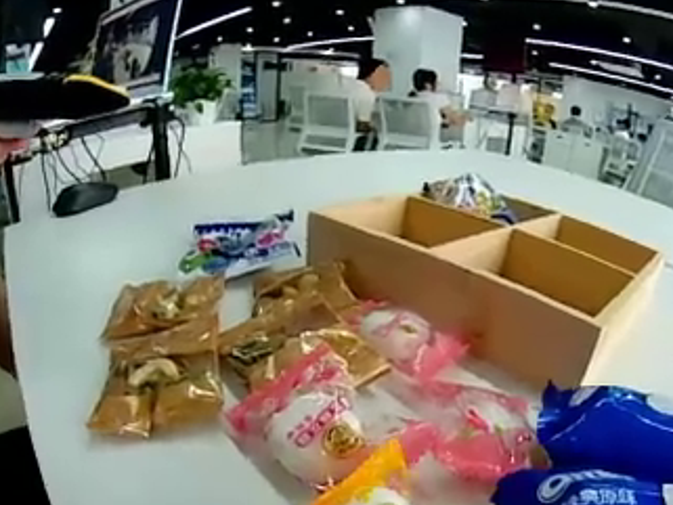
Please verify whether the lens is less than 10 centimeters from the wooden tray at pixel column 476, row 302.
no

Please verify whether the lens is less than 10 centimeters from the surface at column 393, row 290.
no

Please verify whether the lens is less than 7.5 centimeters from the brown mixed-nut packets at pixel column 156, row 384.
no

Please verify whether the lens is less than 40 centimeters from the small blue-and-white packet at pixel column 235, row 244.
yes

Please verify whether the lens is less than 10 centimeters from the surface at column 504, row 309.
no

